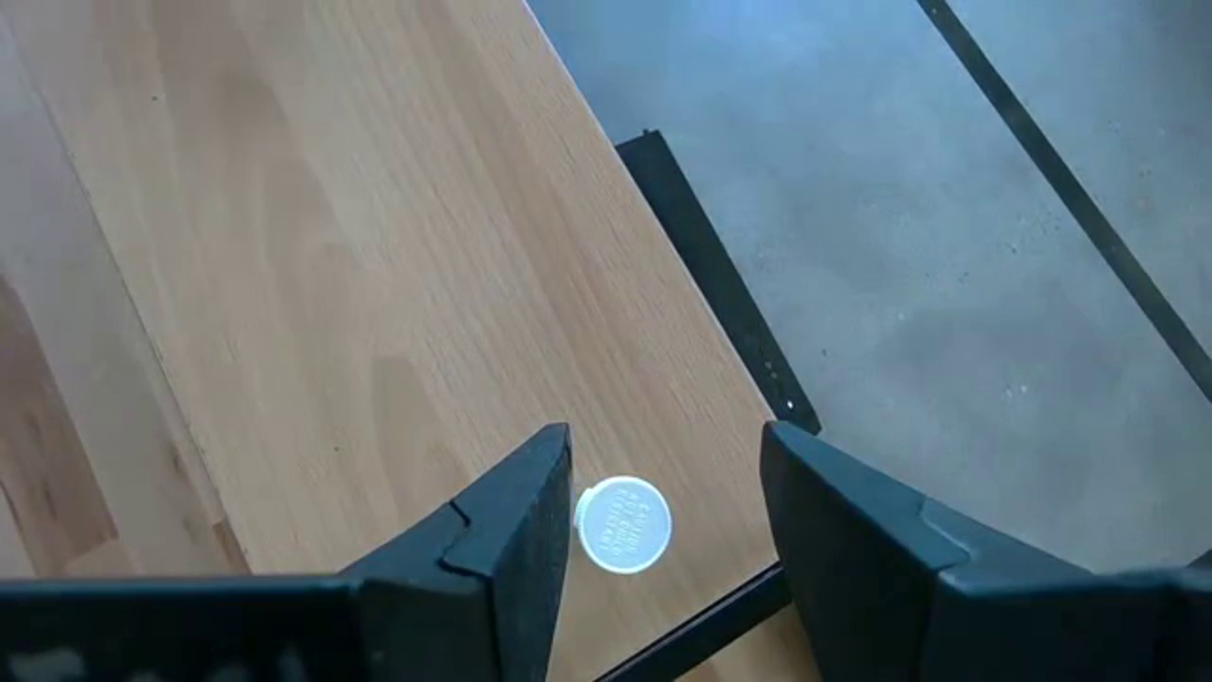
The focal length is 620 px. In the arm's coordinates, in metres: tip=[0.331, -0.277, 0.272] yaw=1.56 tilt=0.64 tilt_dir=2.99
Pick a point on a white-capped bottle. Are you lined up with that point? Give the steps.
White-capped bottle: pixel (620, 525)
Going straight down, the gripper lands at: (632, 471)
Error right in the image ≈ -0.004 m
Error up in the image ≈ -0.015 m
Image right, in the arm's axes = (cos(yaw), sin(yaw)) = (cos(1.56), sin(1.56)) = (0.011, 1.000)
Image up, in the arm's axes = (-sin(yaw), cos(yaw)) = (-1.000, 0.011)
Move = error right × image right + error up × image up = -0.004 × (0.011, 1.000) + (-0.015) × (-1.000, 0.011) = (0.015, -0.004) m
Target = tip + move = (0.331, -0.277) + (0.015, -0.004) = (0.346, -0.281) m
Distance to move = √(0.015² + (-0.004)²) = 0.016 m
Lined up (within 0.02 m)? 0.016 < 0.02, so yes
